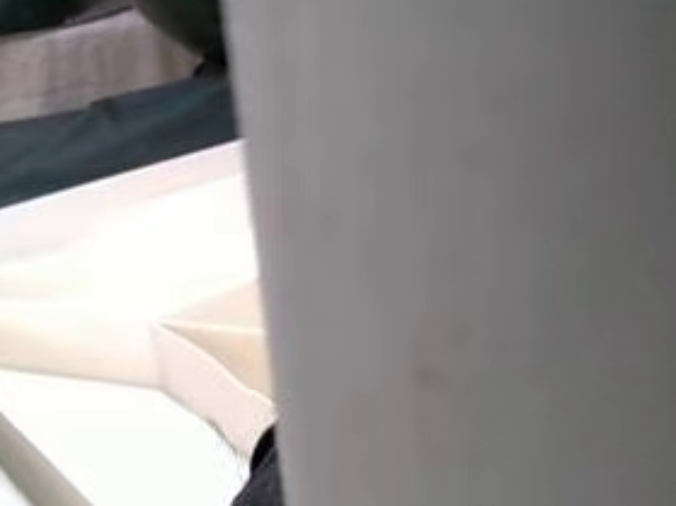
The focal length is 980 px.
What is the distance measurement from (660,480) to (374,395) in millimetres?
16

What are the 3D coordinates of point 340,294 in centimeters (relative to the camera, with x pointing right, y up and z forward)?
(0.0, -0.2, 5.4)

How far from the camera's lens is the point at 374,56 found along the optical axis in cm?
4.9

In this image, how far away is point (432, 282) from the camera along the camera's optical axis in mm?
51

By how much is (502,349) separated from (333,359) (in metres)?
0.010

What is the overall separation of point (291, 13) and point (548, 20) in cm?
1.3

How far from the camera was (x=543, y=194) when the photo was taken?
0.154ft

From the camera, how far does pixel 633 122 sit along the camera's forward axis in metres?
0.044

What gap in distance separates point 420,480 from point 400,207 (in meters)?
0.016

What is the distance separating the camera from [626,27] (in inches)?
1.69

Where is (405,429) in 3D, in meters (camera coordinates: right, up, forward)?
(0.004, -0.010, 0.055)

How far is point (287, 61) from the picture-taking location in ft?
0.169

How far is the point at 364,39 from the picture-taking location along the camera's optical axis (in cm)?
4.9

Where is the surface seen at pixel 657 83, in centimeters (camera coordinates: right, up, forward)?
(1.5, 0.8, 4.3)

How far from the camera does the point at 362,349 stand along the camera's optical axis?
5.5cm

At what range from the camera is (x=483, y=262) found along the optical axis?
49 millimetres
